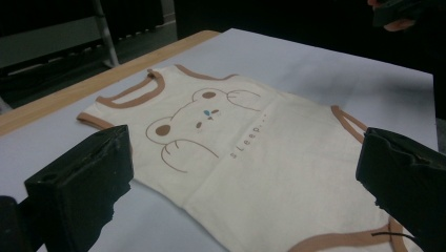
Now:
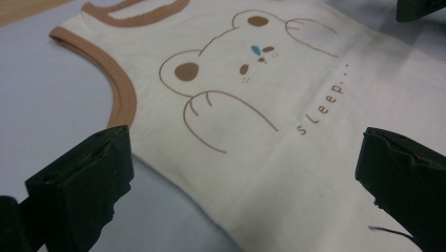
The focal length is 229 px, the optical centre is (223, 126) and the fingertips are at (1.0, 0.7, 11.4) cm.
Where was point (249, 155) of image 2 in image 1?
[201, 172]
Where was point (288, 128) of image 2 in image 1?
[225, 155]
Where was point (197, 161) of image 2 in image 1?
[169, 178]
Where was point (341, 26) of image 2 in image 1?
[263, 92]
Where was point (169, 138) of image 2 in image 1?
[153, 167]
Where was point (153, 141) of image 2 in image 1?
[143, 169]
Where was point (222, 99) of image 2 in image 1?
[185, 143]
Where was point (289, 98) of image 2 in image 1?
[226, 138]
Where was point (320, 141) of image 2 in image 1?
[244, 160]
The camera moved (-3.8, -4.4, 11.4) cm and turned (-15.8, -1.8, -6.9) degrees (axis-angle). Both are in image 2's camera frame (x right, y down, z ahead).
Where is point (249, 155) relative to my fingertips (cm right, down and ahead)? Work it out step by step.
Match in image 1: (201, 172)
Lens distortion: small
Corrected for the turn = (201, 172) rotated by (15.8, 1.8, 6.9) degrees = (207, 106)
Disparity in y = 106 - 155 = -49 px
Pixels from centre = 106 - 126 = -20 px
Depth = (focal length * move down - pixels from centre * move ahead) / disparity = (229 * (-4.4) - (-20) * 11.4) / (-49) = (-1007.6 - (-228)) / (-49) = -779.6 / (-49) = 15.9 cm
Right of the camera = (x - centre x) * depth / focal length = (249 - 223) * 15.9 / 229 = 1.8 cm
Down from the camera = (y - centre y) * depth / focal length = (155 - 126) * 15.9 / 229 = 2.0 cm
Offset = (right, down, depth) - fingertips = (1.8, 2.0, 15.9) - (1.0, 0.7, 11.4) = (0.8, 1.3, 4.5) cm
If I closed now, would that point be between the fingertips? no
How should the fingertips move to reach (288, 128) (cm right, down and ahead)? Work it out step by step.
Match in image 1: (225, 155)
Lens distortion: small
Corrected for the turn = (225, 155) rotated by (15.8, 1.8, 6.9) degrees = (233, 92)
Disparity in x = 233 - 288 = -55 px
Pixels from centre = 233 - 223 = 10 px
Depth = (focal length * move right - pixels from centre * move ahead) / disparity = (229 * (-3.8) - 10 * 11.4) / (-55) = (-870.2 - 114) / (-55) = -984.2 / (-55) = 17.9 cm
Right of the camera = (x - centre x) * depth / focal length = (288 - 223) * 17.9 / 229 = 5.1 cm
Down from the camera = (y - centre y) * depth / focal length = (128 - 126) * 17.9 / 229 = 0.2 cm
Offset = (right, down, depth) - fingertips = (5.1, 0.2, 17.9) - (1.0, 0.7, 11.4) = (4.1, -0.5, 6.5) cm
If I closed now, would that point be between the fingertips? no
